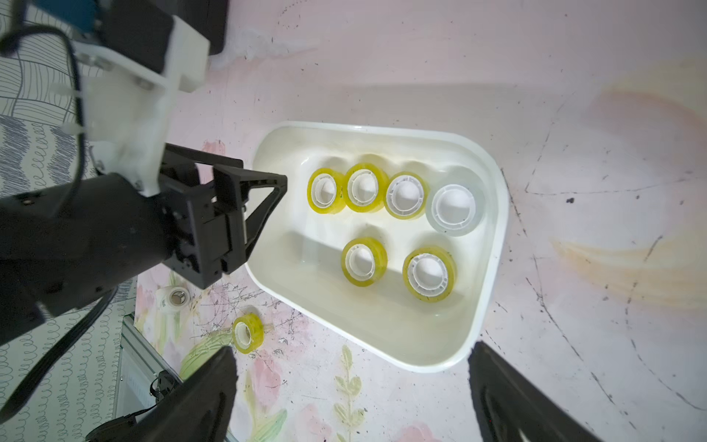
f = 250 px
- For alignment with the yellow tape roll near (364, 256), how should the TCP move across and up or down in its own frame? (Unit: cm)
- Right: 1.4 cm, then down: 7.2 cm
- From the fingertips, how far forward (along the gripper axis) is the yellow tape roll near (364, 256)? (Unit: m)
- 0.164 m
